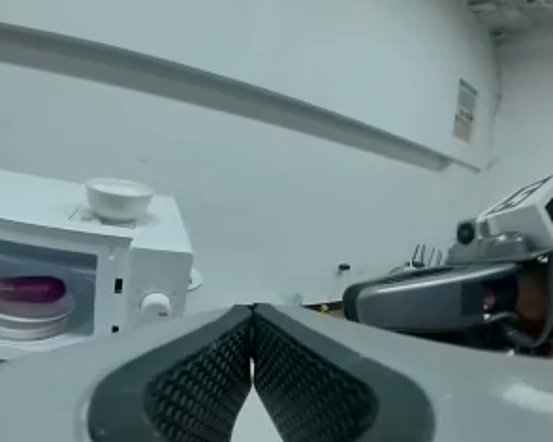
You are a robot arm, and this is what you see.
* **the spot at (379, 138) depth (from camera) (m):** 2.00
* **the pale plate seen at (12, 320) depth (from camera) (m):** 0.36
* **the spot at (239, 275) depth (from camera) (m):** 1.79
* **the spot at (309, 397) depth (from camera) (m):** 0.08
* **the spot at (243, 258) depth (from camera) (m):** 1.77
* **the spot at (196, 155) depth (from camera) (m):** 1.44
